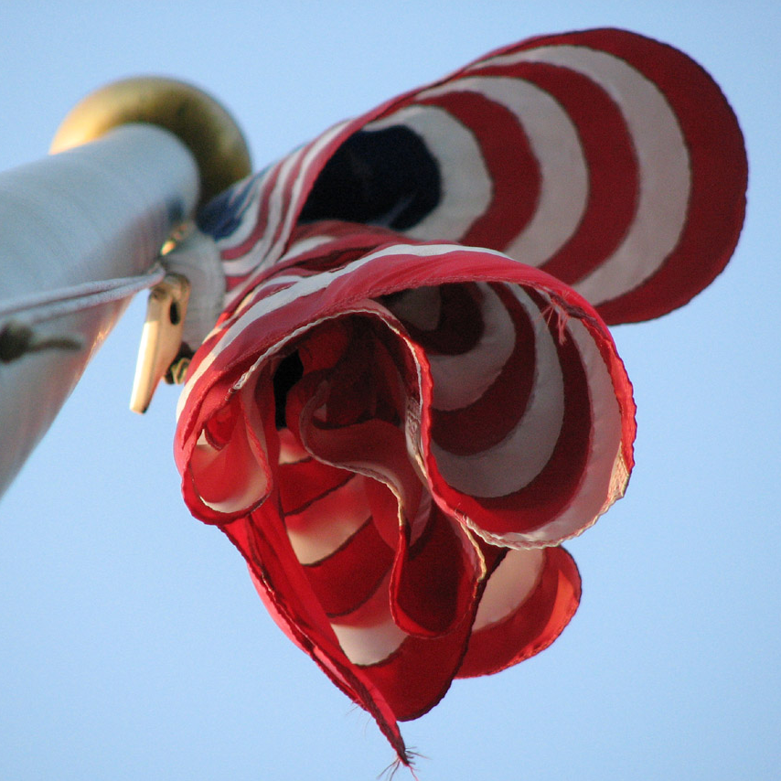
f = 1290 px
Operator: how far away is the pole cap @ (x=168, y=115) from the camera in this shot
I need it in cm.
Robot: 102.4 cm
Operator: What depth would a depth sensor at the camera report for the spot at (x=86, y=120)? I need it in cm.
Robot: 100.0 cm
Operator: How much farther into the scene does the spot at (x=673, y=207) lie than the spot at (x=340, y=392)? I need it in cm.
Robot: 11.0 cm
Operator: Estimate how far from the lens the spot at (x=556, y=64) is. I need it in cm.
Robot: 72.8 cm
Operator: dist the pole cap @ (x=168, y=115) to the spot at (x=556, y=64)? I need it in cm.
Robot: 39.8 cm
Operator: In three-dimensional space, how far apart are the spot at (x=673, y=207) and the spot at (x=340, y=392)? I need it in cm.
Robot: 24.1 cm
